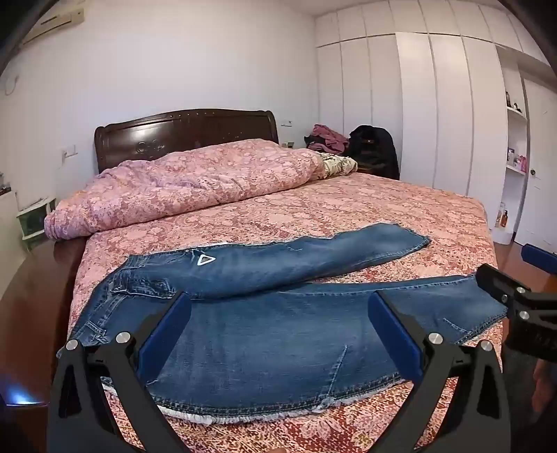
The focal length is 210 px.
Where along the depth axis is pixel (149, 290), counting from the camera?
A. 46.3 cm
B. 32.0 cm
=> B.
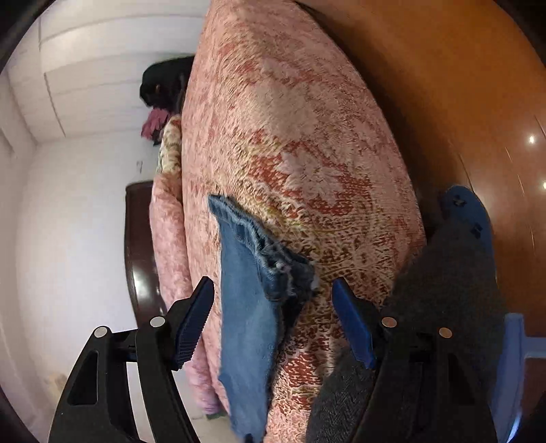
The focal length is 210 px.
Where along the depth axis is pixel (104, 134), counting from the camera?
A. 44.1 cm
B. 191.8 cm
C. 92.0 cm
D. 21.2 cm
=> B.
